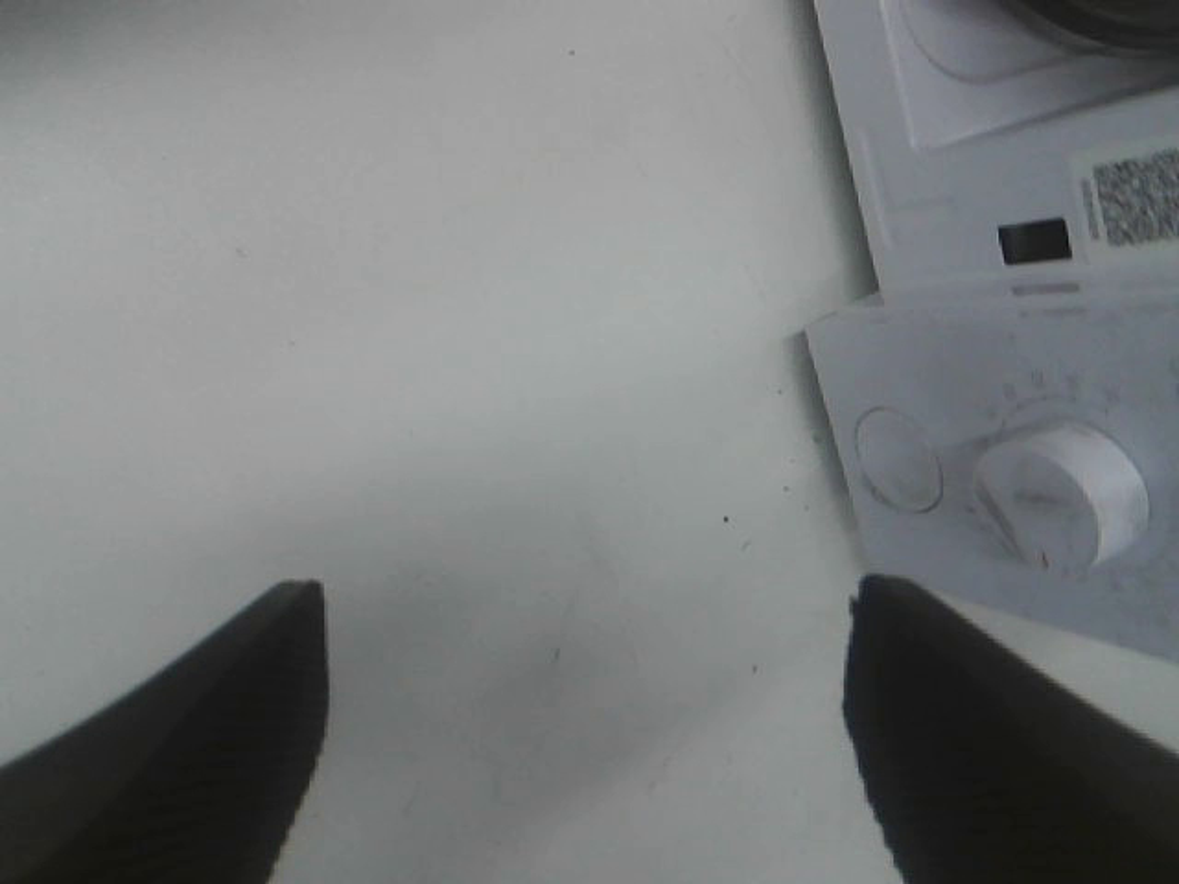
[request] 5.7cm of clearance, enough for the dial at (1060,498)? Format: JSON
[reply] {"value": true}
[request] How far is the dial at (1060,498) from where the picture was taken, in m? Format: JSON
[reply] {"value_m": 0.221}
